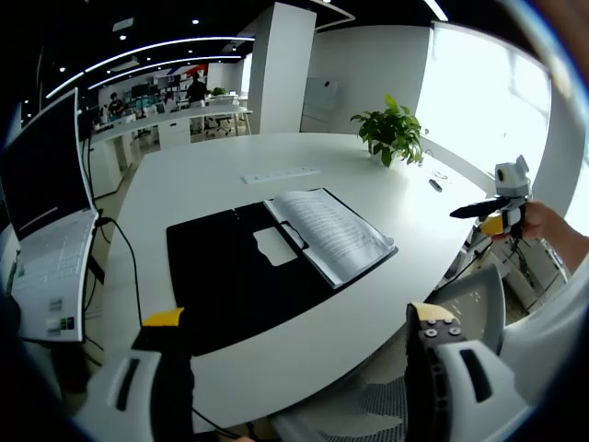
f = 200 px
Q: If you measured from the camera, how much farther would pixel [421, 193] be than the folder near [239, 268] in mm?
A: About 392 millimeters
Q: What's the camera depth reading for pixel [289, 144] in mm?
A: About 1013 millimeters
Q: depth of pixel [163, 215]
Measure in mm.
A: About 442 millimeters
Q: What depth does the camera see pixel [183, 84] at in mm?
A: About 3289 millimeters
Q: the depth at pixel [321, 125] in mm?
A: About 3294 millimeters
